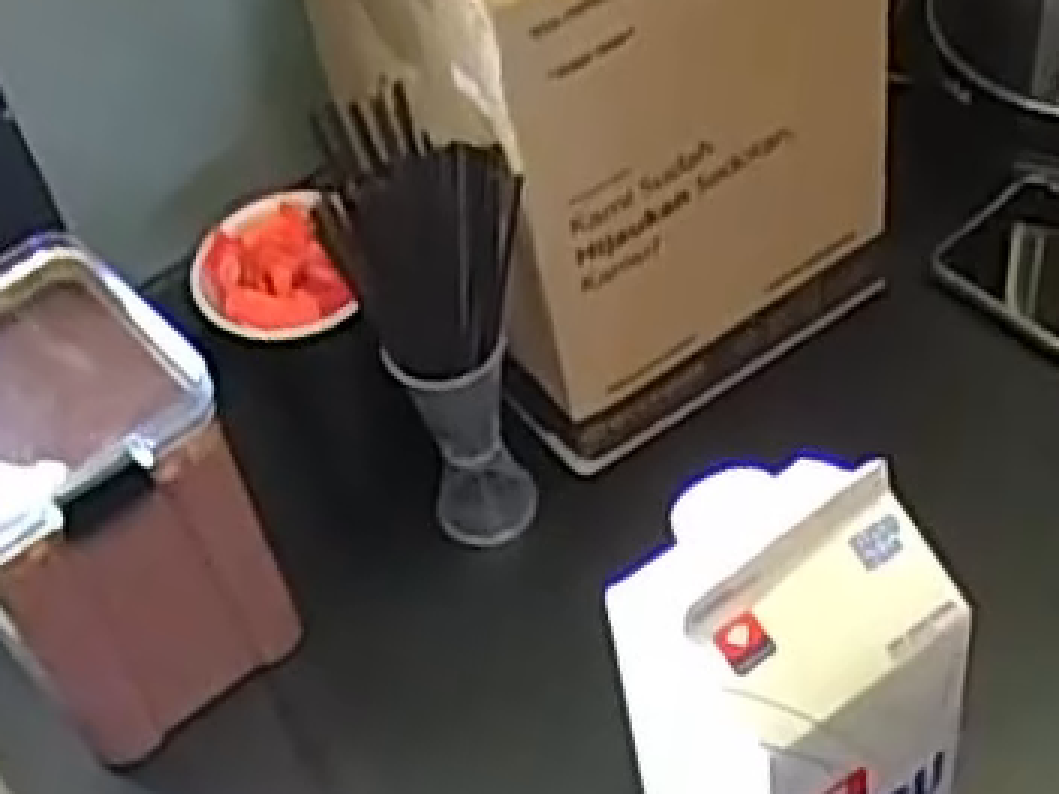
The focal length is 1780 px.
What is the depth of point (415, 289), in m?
0.654
